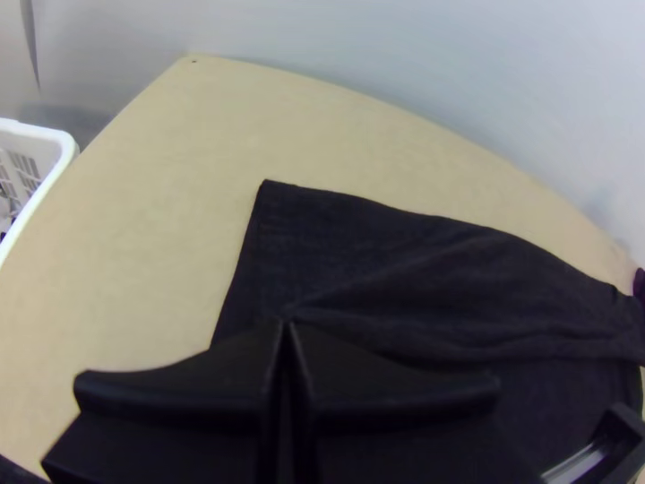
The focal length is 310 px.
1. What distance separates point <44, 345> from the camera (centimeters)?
13.6 centimeters
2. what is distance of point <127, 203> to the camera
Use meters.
0.212 meters
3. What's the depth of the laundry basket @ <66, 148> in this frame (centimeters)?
22.8 centimeters
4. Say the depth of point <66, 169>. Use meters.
0.212 meters
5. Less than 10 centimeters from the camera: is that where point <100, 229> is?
no
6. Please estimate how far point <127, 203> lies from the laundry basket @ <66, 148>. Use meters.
0.126 meters
